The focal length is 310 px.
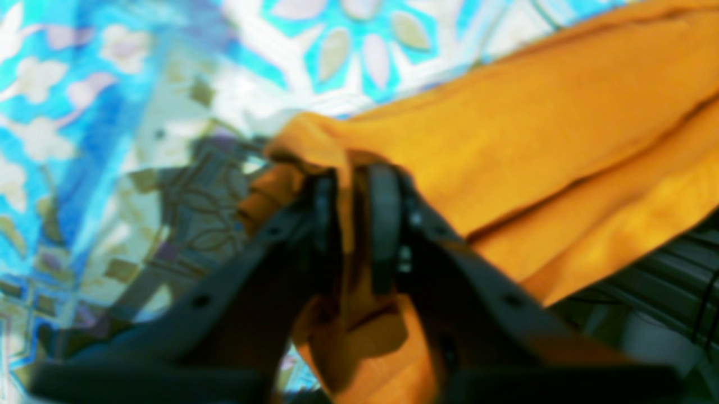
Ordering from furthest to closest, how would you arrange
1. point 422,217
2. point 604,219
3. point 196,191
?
point 604,219 → point 196,191 → point 422,217

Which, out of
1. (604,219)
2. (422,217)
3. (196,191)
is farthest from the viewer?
(604,219)

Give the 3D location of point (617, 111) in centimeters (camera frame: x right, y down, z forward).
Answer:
(11.4, -4.2, 13.6)

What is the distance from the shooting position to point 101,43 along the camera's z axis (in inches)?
3.48

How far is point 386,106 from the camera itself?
114 millimetres

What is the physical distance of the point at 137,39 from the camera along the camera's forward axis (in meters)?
0.090

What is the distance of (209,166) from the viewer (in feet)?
0.350

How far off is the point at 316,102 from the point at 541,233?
118 mm

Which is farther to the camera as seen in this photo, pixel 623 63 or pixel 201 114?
pixel 623 63

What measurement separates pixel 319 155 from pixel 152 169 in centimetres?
5.7

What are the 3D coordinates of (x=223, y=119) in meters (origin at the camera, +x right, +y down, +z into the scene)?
(-0.048, -0.029, 0.104)

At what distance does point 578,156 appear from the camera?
13.8 centimetres

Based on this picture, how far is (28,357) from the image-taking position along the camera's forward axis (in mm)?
111

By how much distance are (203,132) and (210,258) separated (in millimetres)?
47

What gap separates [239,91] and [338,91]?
3.4 centimetres

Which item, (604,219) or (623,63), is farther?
(604,219)

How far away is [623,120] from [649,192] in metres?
0.048

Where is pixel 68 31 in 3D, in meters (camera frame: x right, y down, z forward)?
(-0.085, -0.050, 0.086)

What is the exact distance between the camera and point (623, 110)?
13.7 centimetres

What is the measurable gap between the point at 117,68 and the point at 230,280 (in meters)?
0.078

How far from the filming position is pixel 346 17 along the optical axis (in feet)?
0.339

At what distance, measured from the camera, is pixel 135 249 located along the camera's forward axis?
0.356 ft
